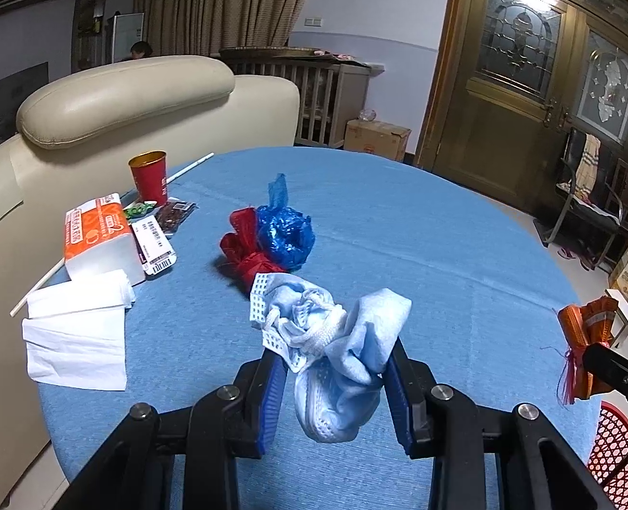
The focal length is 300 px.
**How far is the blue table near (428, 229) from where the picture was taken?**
19.2 in

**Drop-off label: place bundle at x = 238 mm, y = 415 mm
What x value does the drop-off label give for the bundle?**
The label gives an x value of 238 mm.

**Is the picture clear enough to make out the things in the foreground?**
Yes, the foreground is reasonably sharp and evenly lit, so the items there are easy to make out.

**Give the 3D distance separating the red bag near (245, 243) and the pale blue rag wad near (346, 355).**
9.6 in

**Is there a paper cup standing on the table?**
Yes, a red cup is standing on the table.

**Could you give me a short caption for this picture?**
A two-jawed gripper holds a knotted bundle of cloth over a round table in a home.

